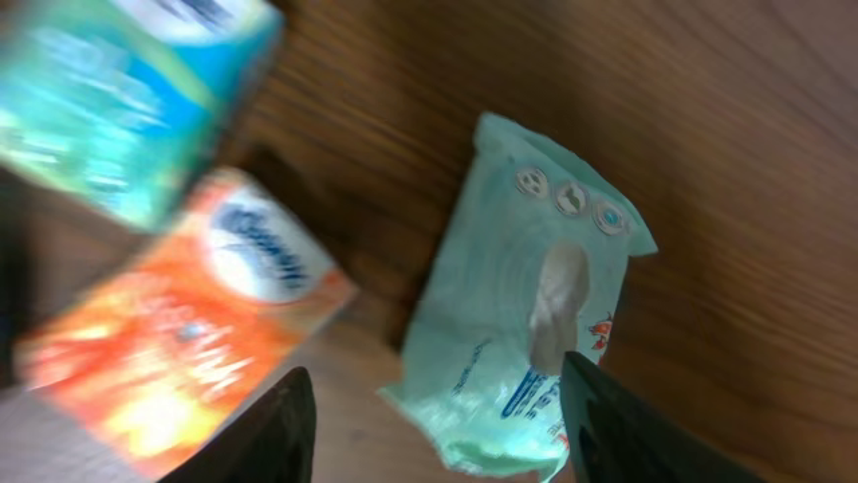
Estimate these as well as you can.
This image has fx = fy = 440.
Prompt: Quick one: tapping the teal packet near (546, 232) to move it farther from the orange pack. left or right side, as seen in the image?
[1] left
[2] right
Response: [1]

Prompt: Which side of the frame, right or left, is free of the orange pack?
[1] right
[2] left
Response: [1]

